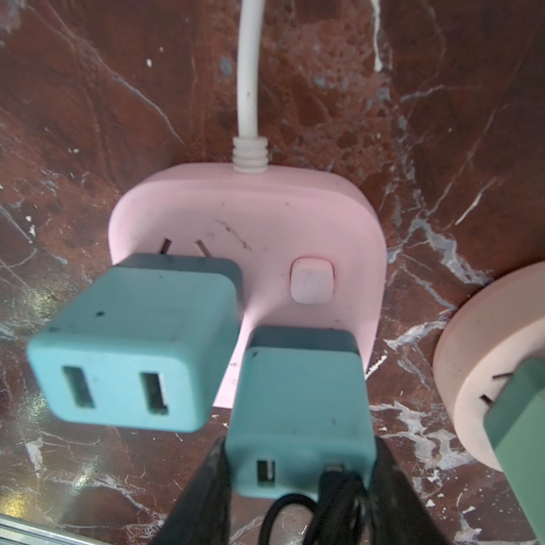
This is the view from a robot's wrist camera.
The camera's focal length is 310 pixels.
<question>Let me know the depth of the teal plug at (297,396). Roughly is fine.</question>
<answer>about 9 centimetres</answer>
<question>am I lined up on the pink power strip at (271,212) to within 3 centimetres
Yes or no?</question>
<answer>no</answer>
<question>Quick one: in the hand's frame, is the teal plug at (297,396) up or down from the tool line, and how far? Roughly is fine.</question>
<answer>2 centimetres up</answer>
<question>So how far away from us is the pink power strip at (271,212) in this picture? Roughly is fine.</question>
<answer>about 10 centimetres</answer>
